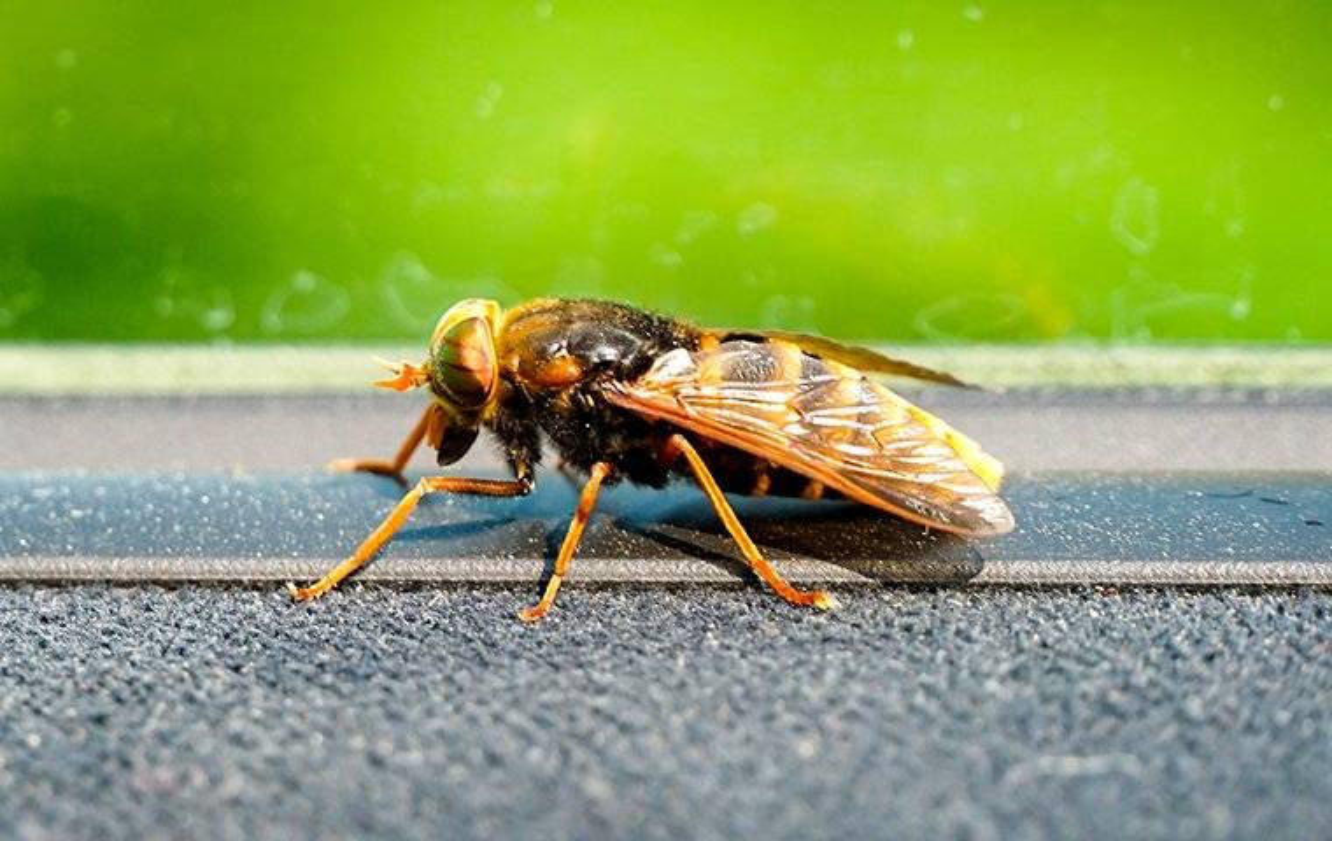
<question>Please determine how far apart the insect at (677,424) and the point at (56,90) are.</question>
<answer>About 4.3 cm apart.</answer>
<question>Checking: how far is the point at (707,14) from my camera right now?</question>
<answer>Maybe 9.3 cm.</answer>
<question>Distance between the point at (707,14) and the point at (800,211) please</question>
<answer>~1.1 cm</answer>
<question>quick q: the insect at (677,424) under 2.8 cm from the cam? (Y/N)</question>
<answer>N</answer>
